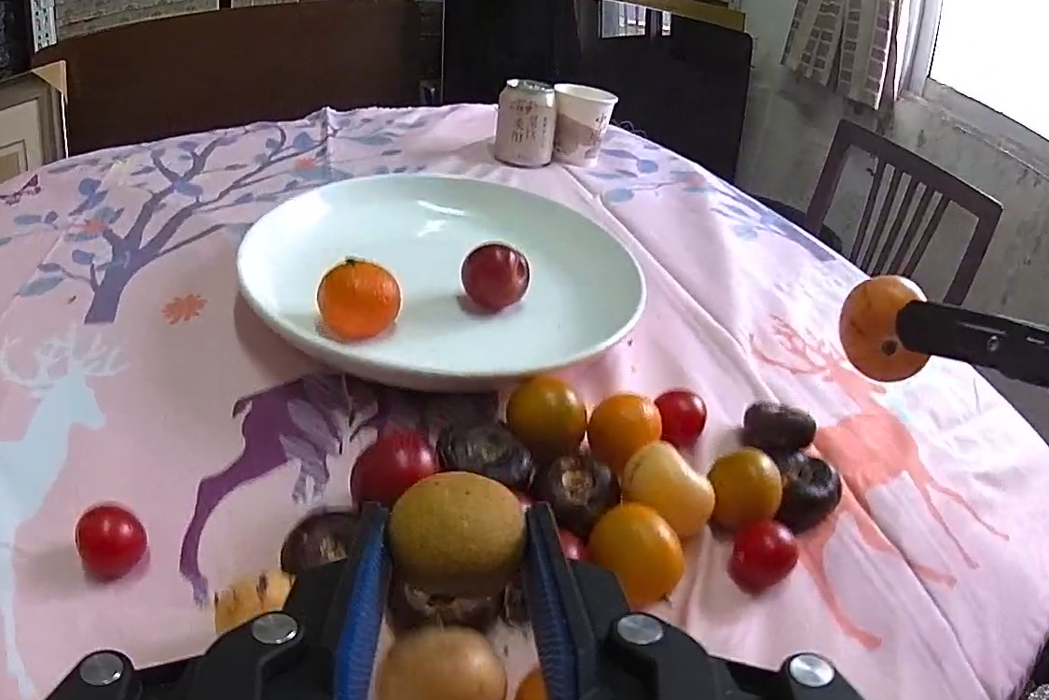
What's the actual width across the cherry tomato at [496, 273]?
Approximately 4.0 centimeters
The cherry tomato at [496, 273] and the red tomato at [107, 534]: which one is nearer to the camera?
The red tomato
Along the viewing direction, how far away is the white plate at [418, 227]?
Approximately 43.2 centimeters
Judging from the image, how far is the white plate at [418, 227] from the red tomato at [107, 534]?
Approximately 32.0 centimeters
